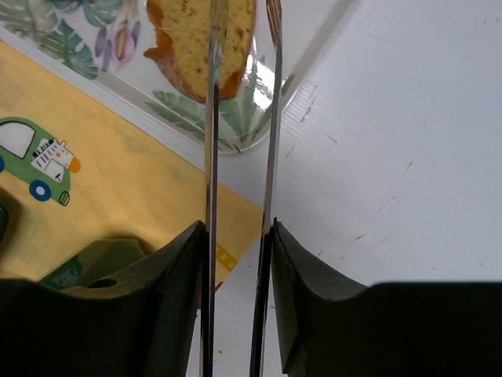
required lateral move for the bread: Left
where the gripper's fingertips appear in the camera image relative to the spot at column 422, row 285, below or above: Above
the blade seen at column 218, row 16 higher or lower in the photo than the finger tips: Higher
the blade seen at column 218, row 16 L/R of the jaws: Left
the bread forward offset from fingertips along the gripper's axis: 14.2 centimetres
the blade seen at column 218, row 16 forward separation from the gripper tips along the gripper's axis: 14.6 centimetres
